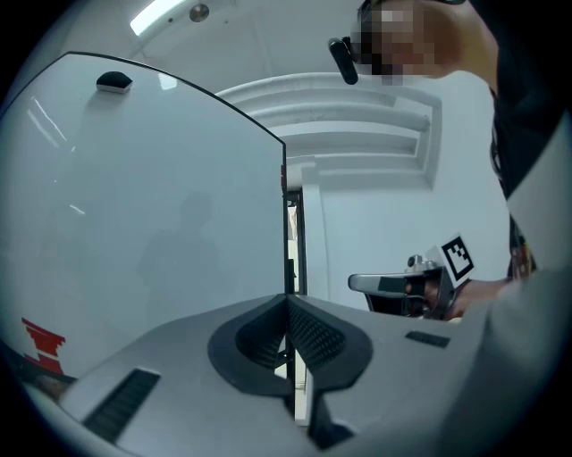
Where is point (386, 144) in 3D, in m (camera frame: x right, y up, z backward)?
(0.837, 0.699, -0.856)

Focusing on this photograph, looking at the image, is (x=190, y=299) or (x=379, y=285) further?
(x=190, y=299)

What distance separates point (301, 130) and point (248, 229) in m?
0.887

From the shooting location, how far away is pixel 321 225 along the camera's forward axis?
757 mm

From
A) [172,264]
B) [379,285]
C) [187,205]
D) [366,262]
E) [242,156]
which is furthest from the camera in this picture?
[366,262]

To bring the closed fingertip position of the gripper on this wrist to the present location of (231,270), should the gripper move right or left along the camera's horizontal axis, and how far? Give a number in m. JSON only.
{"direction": "left", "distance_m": 0.143}

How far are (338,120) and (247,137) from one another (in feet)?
2.244

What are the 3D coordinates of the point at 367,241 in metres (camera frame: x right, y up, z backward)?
(0.484, -0.079, -0.722)

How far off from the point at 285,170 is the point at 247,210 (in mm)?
301

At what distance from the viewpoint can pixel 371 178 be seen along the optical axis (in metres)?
0.834

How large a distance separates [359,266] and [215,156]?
0.830 metres

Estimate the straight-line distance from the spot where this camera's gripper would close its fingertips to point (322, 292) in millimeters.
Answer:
640

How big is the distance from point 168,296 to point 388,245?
976mm

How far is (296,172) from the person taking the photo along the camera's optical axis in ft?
3.199

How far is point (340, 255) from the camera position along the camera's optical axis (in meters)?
0.727

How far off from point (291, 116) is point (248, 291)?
978mm

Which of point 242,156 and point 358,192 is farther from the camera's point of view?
point 358,192

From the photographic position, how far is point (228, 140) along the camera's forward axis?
15.10 inches

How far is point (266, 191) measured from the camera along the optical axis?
465 millimetres

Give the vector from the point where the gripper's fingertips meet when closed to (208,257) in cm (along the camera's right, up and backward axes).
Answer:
(-18.4, -1.4, -17.1)

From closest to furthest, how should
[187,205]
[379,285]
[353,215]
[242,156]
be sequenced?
1. [379,285]
2. [187,205]
3. [242,156]
4. [353,215]

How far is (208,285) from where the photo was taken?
265 mm

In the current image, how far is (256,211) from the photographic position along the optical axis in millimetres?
411

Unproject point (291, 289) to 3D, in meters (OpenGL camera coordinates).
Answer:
(0.021, -0.210, -0.435)

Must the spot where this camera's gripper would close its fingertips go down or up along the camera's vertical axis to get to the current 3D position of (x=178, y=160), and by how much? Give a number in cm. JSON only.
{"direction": "up", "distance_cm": 22.2}

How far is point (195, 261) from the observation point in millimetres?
258
